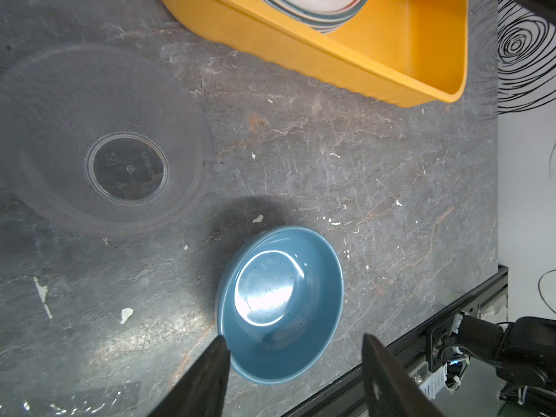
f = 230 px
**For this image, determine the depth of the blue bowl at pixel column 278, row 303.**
About 0.225 meters.

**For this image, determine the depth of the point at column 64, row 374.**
About 0.155 meters.

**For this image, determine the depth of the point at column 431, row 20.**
About 0.304 meters.

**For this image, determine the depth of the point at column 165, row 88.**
About 0.181 meters.

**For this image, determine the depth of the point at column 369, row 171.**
About 0.294 meters.

